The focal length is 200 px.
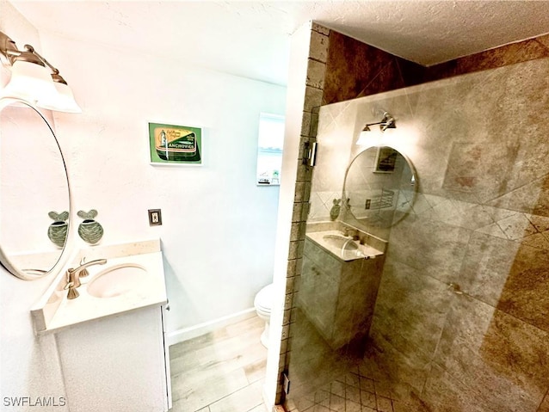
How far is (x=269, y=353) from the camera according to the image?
4.60 feet

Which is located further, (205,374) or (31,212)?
(205,374)

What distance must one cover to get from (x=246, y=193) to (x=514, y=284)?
1.70 m

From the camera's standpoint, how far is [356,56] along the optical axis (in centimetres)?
102

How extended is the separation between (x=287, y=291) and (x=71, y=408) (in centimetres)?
125

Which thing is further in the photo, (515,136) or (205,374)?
(205,374)

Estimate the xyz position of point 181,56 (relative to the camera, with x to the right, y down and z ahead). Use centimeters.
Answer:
(-57, -93, 127)

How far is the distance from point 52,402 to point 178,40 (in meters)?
1.86

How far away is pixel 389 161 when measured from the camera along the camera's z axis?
1351 mm

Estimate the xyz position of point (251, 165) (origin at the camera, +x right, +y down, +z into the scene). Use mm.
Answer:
(-195, -346, 1760)

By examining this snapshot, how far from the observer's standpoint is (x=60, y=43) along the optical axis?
110 centimetres

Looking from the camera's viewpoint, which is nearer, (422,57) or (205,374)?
(422,57)

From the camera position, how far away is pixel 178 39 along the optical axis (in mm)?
1054

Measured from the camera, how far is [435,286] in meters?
1.30

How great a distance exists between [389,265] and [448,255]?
368mm

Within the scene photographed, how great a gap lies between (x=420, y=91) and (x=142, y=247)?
2.09 meters

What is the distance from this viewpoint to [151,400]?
121 centimetres

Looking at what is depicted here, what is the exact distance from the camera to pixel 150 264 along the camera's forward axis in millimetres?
1411

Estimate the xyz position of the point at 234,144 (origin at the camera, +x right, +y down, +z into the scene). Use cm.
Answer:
(-32, -50, 165)

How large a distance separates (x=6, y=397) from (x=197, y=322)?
1.26m

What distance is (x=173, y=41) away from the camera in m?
1.09

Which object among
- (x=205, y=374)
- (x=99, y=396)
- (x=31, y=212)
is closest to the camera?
(x=31, y=212)

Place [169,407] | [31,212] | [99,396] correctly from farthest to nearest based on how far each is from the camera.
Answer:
1. [169,407]
2. [99,396]
3. [31,212]
